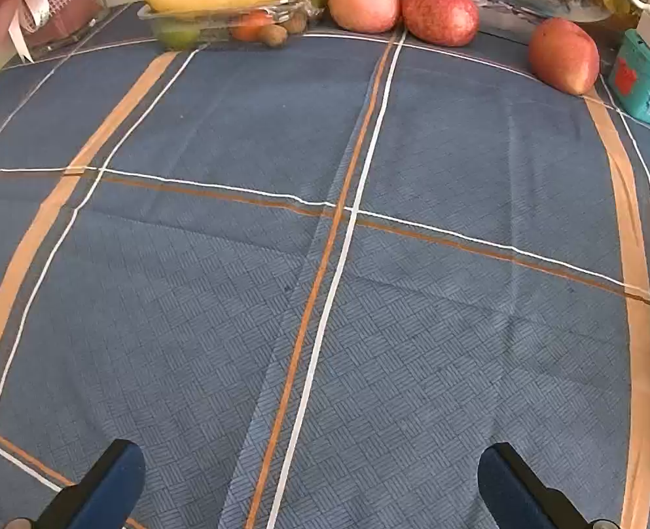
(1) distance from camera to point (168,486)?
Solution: 0.162 metres
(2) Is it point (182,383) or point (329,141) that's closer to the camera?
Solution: Point (182,383)
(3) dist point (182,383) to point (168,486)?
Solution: 0.054 metres
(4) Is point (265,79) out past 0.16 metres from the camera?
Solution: Yes
